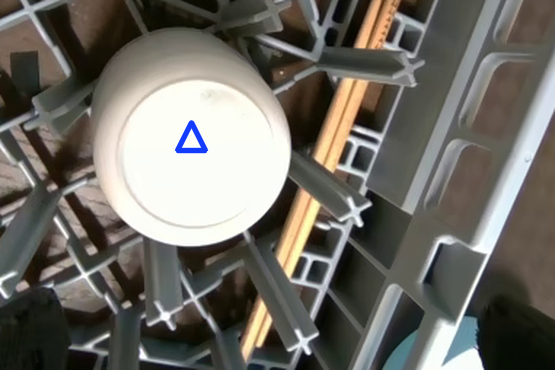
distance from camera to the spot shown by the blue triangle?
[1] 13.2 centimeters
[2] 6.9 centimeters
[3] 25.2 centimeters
[1]
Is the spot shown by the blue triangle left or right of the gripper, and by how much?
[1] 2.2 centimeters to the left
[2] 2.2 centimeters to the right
[1]
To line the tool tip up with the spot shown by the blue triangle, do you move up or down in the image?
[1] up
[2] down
[1]
